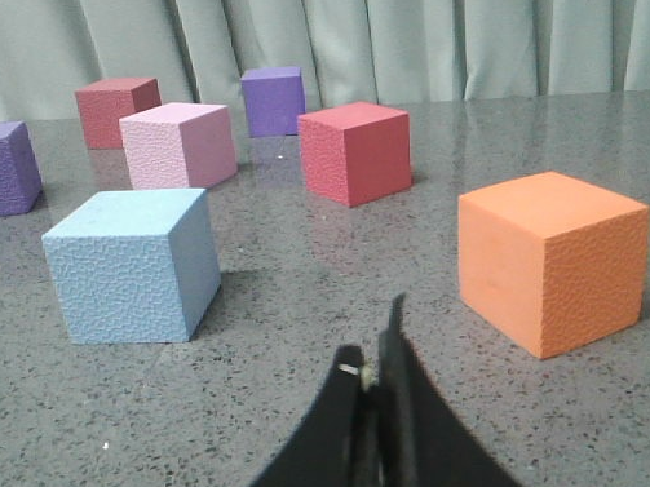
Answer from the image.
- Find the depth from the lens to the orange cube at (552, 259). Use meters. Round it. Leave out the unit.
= 0.26
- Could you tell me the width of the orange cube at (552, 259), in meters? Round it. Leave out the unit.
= 0.09
